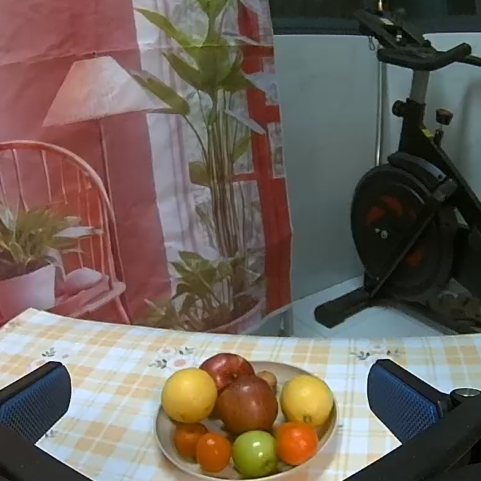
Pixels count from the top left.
Q: I'm curious how wide the yellow lemon at 190,390 is.
A: 0.056 metres
Q: Given the green fruit and the plate, return the one farther from the camera.
A: the plate
Q: what is distance of the yellow lemon at 190,390 to the camera
A: 0.443 metres
